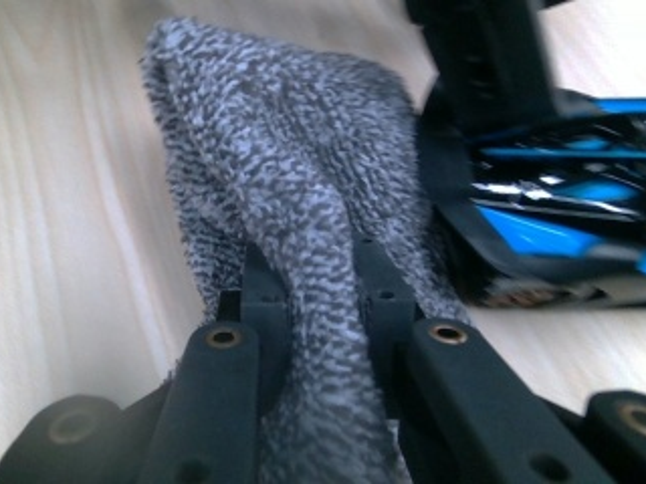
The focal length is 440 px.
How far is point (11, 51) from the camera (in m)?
0.160
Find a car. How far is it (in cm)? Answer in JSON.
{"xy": [572, 212], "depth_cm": 11.6}
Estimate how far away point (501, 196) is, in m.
0.119
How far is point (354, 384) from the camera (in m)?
0.075
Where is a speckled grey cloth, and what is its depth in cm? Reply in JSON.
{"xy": [287, 142], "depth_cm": 9.2}
